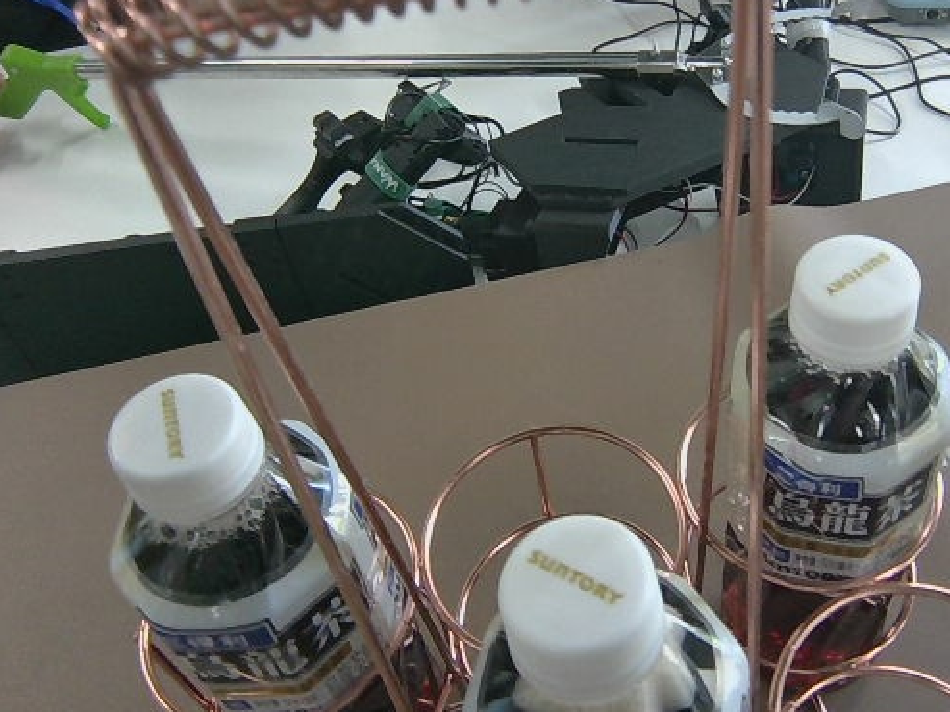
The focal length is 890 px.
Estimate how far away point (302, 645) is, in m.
0.23
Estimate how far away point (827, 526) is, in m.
0.25
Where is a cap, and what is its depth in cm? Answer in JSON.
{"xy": [187, 449], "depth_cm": 19.5}
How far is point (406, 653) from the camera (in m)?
0.29
